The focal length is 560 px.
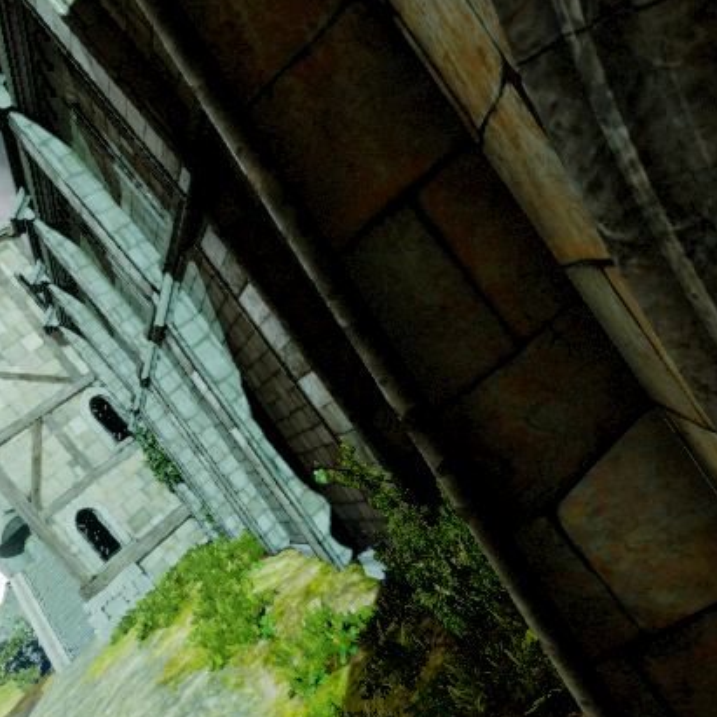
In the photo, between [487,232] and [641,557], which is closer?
[487,232]

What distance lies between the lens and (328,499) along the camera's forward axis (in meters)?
9.04

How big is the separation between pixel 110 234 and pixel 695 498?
9055mm

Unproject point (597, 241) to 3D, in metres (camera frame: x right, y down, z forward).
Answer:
(0.52, -0.26, 1.25)

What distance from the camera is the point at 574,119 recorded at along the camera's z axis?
78 centimetres

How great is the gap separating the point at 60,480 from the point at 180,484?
3858mm

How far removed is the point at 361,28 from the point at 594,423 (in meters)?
1.37

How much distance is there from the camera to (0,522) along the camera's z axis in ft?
99.4

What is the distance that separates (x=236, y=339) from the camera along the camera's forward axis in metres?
8.40

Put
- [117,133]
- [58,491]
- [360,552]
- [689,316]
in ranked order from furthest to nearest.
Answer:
[58,491], [360,552], [117,133], [689,316]

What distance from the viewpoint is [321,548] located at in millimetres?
9052

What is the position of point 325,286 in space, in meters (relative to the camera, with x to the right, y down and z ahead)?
(-0.10, -0.22, 1.70)

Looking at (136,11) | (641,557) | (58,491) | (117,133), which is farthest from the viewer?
(58,491)

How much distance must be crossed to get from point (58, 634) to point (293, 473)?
18040mm

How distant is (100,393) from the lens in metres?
19.1

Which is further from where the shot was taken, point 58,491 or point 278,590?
point 58,491

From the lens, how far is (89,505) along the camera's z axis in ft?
59.4

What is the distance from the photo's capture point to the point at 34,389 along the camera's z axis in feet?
60.1

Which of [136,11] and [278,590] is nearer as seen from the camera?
[136,11]

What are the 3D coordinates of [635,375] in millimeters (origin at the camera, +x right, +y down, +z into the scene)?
(823, 51, 1710)

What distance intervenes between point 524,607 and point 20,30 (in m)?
9.16

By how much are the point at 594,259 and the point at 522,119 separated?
1.24 ft

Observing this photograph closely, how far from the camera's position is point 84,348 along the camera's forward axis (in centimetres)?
1858
